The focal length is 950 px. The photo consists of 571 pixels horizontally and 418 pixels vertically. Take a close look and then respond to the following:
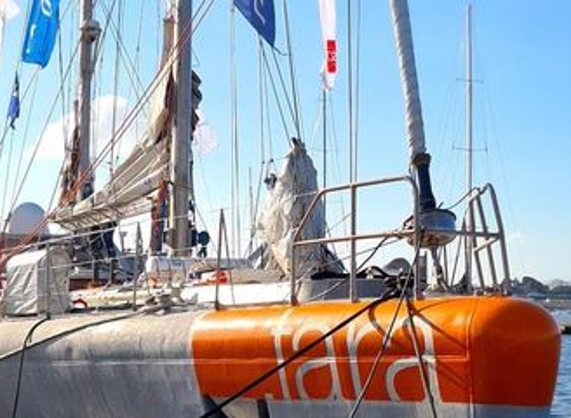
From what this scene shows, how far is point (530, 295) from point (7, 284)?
7016mm

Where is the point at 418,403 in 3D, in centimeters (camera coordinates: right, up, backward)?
(91, -133, -653)

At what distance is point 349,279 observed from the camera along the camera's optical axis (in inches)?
310

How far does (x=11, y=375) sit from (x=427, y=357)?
6009 millimetres

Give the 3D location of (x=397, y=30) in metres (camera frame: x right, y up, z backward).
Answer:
(0.71, 1.14, -6.21)

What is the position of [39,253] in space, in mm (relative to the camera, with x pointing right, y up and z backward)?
(-3188, -572, -12138)

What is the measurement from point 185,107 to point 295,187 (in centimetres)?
244

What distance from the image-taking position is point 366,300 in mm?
7420

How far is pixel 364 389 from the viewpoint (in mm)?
6642

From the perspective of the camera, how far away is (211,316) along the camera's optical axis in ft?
26.9

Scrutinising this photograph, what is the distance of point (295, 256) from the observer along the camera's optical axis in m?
7.65

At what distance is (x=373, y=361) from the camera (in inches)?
264

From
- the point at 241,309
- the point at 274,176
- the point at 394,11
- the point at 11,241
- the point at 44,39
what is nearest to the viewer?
the point at 394,11

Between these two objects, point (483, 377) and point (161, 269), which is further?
point (161, 269)

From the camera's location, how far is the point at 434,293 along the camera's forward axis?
754 cm

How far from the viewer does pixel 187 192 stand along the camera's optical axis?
37.8 feet

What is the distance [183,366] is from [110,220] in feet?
19.3

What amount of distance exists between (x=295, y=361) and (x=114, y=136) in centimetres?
572

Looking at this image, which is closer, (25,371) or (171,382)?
(171,382)

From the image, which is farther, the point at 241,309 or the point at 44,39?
the point at 44,39

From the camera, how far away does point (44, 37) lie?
42.8 feet

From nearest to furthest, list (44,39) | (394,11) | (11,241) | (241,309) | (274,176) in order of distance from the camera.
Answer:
(394,11), (241,309), (274,176), (44,39), (11,241)

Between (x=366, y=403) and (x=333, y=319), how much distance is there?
67 cm
